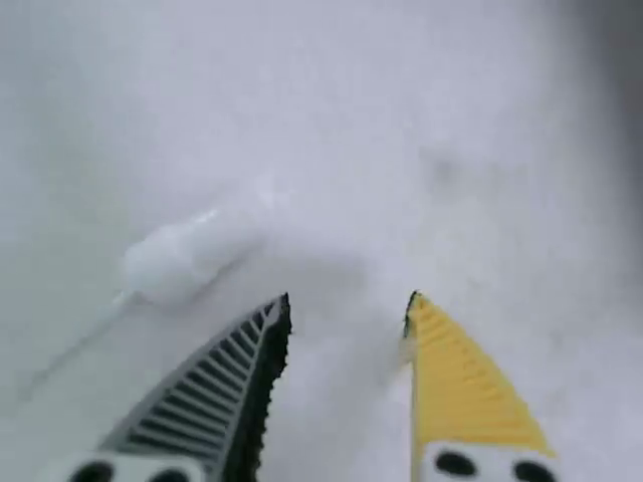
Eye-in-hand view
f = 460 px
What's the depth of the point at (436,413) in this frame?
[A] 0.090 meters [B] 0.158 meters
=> A
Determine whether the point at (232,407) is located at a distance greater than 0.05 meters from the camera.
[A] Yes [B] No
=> A
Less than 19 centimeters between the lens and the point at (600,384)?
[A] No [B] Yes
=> B
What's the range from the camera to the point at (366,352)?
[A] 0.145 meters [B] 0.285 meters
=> A
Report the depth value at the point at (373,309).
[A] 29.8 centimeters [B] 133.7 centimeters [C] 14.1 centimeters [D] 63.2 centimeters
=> C
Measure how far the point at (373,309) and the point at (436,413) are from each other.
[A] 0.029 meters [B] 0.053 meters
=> B
